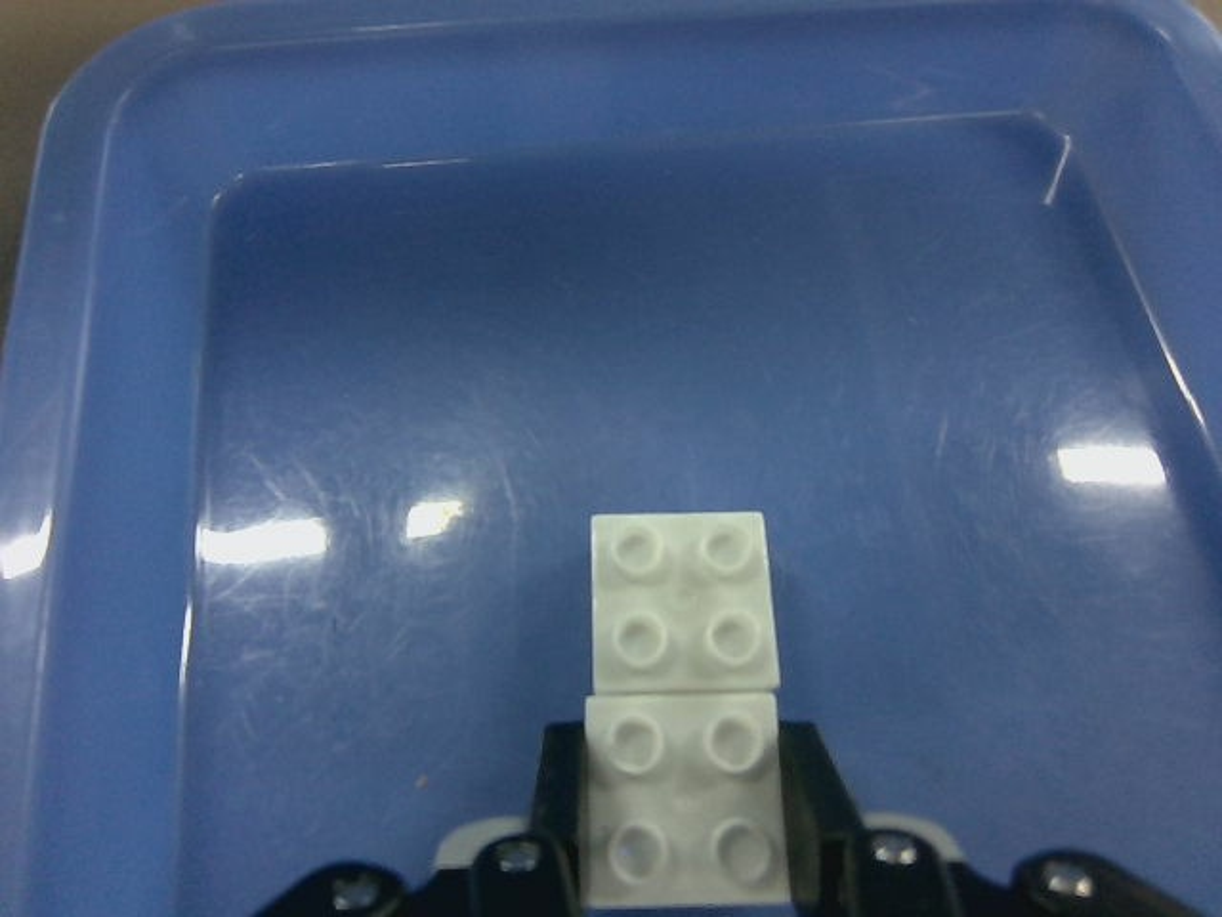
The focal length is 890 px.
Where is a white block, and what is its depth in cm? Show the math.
Location: (682, 619)
Opposite edges: (592, 605), (772, 600)
Apparent size = √((772 − 592)² + (605 − 600)²) = 180 px
Physical size ≈ 3.1 cm
Depth = focal length × physical size ÷ apparent size = 890 × 3.1 ÷ 180 = 15.3 cm
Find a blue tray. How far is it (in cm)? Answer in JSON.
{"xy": [115, 575], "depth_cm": 15.8}
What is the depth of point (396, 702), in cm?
16.7
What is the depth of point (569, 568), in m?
0.179
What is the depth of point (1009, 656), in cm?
17.4
